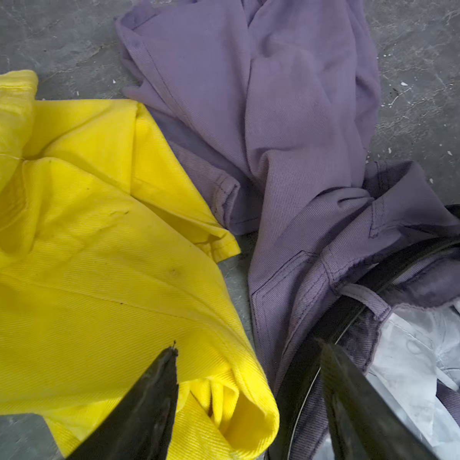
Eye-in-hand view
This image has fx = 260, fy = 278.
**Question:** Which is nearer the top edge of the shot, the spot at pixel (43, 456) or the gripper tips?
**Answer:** The gripper tips

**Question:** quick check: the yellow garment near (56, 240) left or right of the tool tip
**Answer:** Left

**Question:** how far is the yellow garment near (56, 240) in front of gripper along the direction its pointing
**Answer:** Approximately 0.100 m

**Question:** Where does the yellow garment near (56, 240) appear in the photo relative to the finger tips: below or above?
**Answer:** Above

